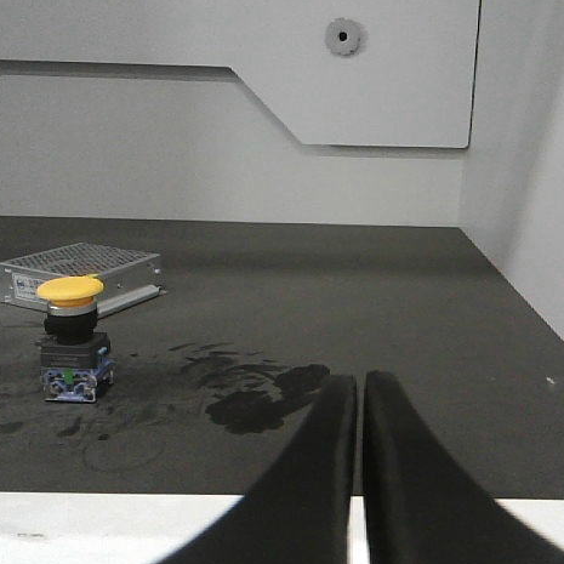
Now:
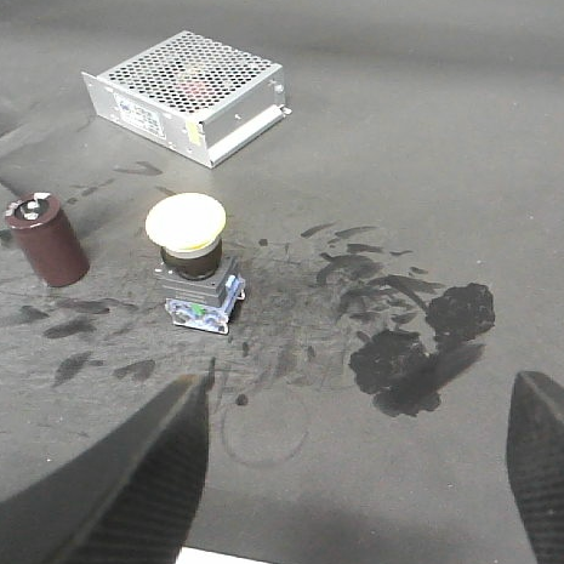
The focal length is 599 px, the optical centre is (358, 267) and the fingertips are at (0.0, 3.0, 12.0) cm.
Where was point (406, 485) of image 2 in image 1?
[251, 469]
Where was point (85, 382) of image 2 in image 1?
out of view
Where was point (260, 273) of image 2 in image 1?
[129, 371]
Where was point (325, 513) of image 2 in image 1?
[175, 489]
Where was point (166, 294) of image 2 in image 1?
[42, 366]
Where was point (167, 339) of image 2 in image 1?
[37, 409]
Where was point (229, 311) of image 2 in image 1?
[99, 379]
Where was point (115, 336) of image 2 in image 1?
out of view
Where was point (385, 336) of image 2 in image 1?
[238, 394]
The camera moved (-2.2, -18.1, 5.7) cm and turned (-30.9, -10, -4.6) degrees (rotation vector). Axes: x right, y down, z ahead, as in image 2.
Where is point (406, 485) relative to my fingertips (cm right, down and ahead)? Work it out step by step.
In image 1: (251, 469)
Lens distortion: small
Without the rotation = (251, 469) rotated by (30.9, 10, 4.6) degrees = (358, 131)
Shift in y = 131 - 485 = -354 px
Pixels from centre = 131 - 267 = -136 px
Depth = (focal length * move down - pixels from centre * move ahead) / shift = (599 * (-18.1) - (-136) * 5.7) / (-354) = (-10841.9 - (-775.2)) / (-354) = -10066.7 / (-354) = 28.4 cm
Right of the camera = (x - centre x) * depth / focal length = (406 - 358) * 28.4 / 599 = 2.3 cm
Down from the camera = (y - centre y) * depth / focal length = (485 - 267) * 28.4 / 599 = 10.3 cm
Offset = (right, down, depth) - fingertips = (2.3, 10.3, 28.4) - (0.0, 3.0, 12.0) = (2.3, 7.3, 16.4) cm
Between the fingers? no
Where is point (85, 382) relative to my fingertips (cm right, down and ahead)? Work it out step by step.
In image 1: out of view, so can't triangulate
Depth by eye: about 32.1 cm
Right of the camera = (x - centre x) * depth / focal length = (85 - 358) * 32.1 / 599 = -14.6 cm
Down from the camera = (y - centre y) * depth / focal length = (382 - 267) * 32.1 / 599 = 6.2 cm
Offset = (right, down, depth) - fingertips = (-14.6, 6.2, 32.1) - (0.0, 3.0, 12.0) = (-14.6, 3.2, 20.1) cm
Between the fingers? no
